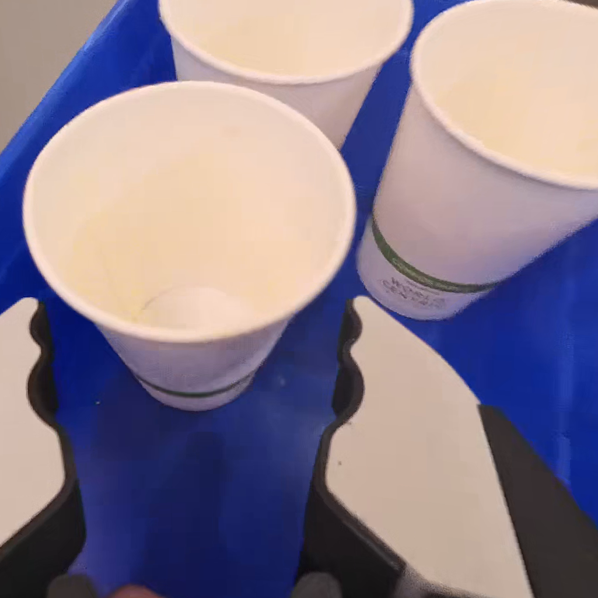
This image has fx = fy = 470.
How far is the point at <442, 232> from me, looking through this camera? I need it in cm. 19.4 centimeters, roughly.
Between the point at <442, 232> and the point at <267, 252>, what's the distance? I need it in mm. Approximately 69 millimeters.
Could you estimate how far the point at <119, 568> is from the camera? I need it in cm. It's 17.0 centimeters away.
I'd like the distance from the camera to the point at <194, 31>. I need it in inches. Looks like 6.9 inches.
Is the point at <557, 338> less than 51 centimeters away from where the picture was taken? yes
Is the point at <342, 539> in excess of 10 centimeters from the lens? no
